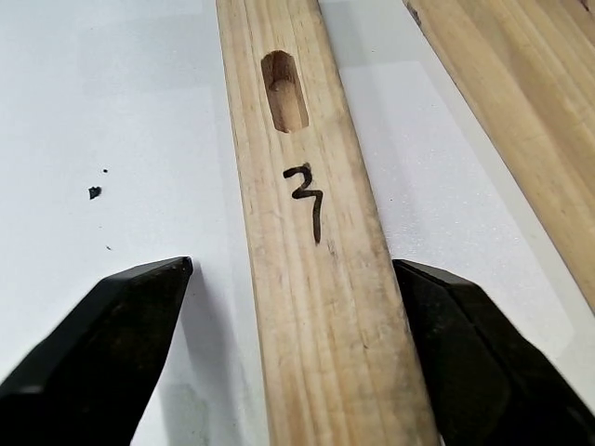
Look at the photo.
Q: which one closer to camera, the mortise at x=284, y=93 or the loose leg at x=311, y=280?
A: loose leg
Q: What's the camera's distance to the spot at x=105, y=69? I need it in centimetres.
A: 12.6
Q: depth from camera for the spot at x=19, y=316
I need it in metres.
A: 0.096
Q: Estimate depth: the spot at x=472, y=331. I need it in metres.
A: 0.060
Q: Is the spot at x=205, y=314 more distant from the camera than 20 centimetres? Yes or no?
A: no
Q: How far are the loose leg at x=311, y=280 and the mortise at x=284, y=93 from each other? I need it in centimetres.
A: 6.8
